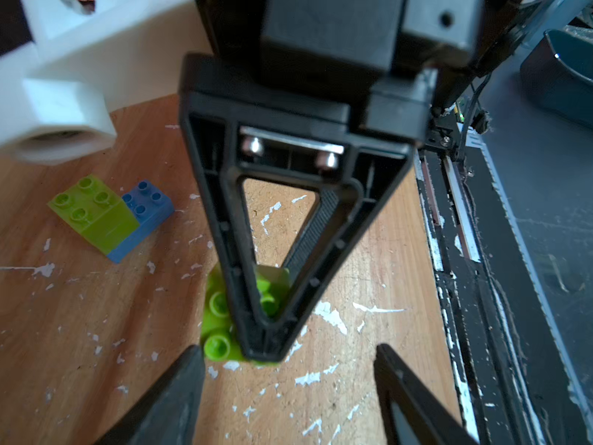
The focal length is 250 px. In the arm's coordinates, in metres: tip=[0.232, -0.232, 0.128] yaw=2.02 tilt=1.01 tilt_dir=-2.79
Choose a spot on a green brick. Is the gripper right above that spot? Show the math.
Green brick: at (89, 206)
Spot straight below the gripper: (286, 356)
Error right in the picture ≈ -0.126 m
Error up in the picture ≈ 0.085 m
Picture right, in the arm's axes = (cos(yaw), sin(yaw)) = (cos(2.02), sin(2.02)) = (-0.434, 0.901)
Picture up, in the arm's axes = (-sin(yaw), cos(yaw)) = (-0.901, -0.434)
Move = error right × picture right + error up × picture up = -0.126 × (-0.434, 0.901) + 0.085 × (-0.901, -0.434) = (-0.022, -0.150) m
Goal = tip + move = (0.232, -0.232) + (-0.022, -0.150) = (0.210, -0.382) m
Distance to move = √((-0.022)² + (-0.150)²) = 0.152 m
Lined up (within 0.02 m)? 0.152 ≥ 0.02, so no
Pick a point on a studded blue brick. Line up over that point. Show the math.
Studded blue brick: at (148, 203)
Spot straight below the gripper: (286, 356)
Error right in the picture ≈ -0.108 m
Error up in the picture ≈ 0.113 m
Picture right, in the arm's axes = (cos(yaw), sin(yaw)) = (cos(2.02), sin(2.02)) = (-0.434, 0.901)
Picture up, in the arm's axes = (-sin(yaw), cos(yaw)) = (-0.901, -0.434)
Move = error right × picture right + error up × picture up = -0.108 × (-0.434, 0.901) + 0.113 × (-0.901, -0.434) = (-0.055, -0.146) m
Goal = tip + move = (0.232, -0.232) + (-0.055, -0.146) = (0.177, -0.378) m
Distance to move = √((-0.055)² + (-0.146)²) = 0.156 m
Lined up to begin with (within 0.02 m)? 0.156 ≥ 0.02, so no
